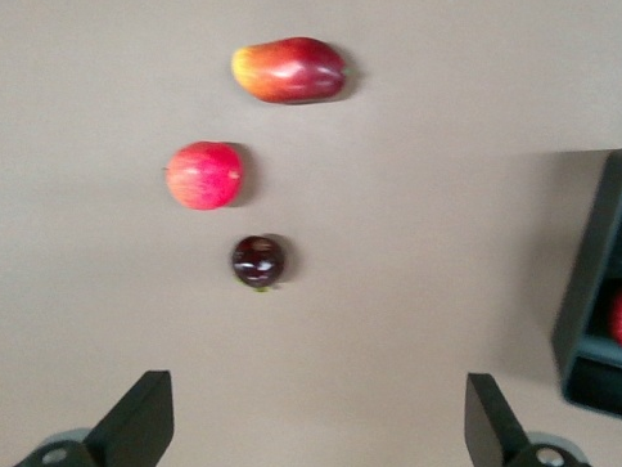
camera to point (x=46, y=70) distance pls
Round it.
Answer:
Approx. 63 cm
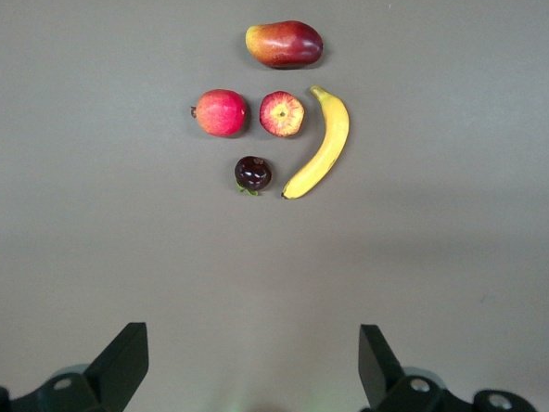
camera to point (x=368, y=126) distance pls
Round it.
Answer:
Approx. 61 cm
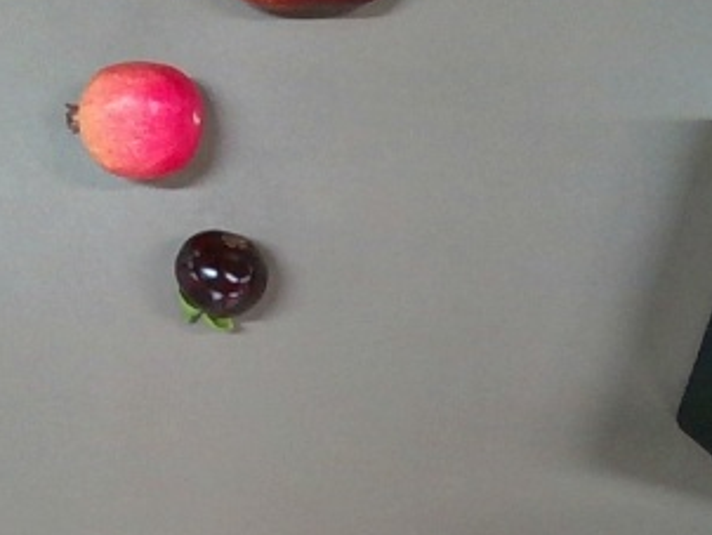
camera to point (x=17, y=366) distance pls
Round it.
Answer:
Approx. 65 cm
